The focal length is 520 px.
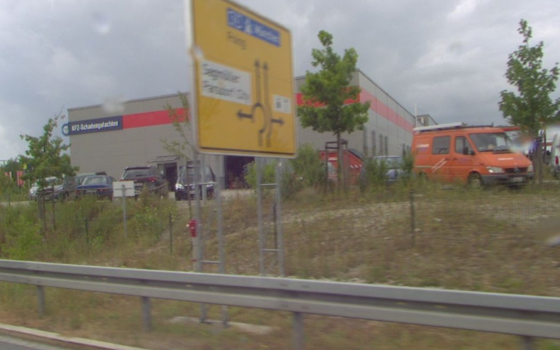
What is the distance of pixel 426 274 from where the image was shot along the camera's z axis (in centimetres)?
869

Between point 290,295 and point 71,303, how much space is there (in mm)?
3769

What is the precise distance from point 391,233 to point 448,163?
30.8ft

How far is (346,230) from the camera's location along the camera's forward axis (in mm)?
12204

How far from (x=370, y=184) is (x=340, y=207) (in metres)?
2.34

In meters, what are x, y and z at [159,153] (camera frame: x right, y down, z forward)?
(-9.20, -1.54, 39.27)

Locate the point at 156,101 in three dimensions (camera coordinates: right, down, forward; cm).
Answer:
(-948, -534, 3947)

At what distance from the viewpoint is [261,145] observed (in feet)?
24.8

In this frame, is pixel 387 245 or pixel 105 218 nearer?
pixel 387 245

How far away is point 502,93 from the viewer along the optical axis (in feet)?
69.7

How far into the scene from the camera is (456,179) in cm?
1927

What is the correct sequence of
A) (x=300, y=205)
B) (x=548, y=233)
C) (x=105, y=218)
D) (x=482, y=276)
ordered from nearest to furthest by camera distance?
(x=482, y=276) → (x=548, y=233) → (x=300, y=205) → (x=105, y=218)

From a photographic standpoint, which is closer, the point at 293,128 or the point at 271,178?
the point at 293,128

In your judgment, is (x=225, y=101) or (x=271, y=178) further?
(x=271, y=178)

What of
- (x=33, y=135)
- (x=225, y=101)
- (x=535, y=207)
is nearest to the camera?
(x=225, y=101)

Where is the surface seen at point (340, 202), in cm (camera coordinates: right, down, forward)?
(173, 77, 1529)

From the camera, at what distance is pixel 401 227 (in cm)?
1163

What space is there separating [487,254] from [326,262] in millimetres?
2715

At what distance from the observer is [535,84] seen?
20350mm

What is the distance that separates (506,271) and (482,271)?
394mm

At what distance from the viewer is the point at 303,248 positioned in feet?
36.6

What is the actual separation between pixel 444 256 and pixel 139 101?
34188 millimetres

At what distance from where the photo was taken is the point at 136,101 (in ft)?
131
